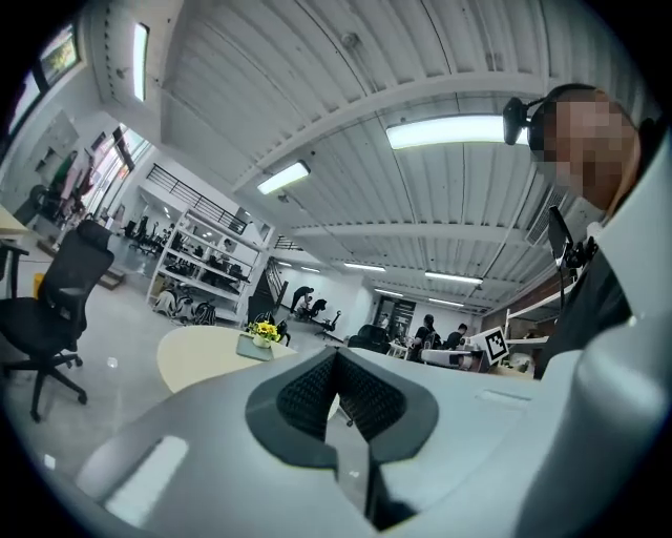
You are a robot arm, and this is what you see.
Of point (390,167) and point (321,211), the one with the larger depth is point (321,211).
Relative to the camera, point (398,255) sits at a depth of 12.5 feet.
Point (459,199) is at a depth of 5.3 feet.
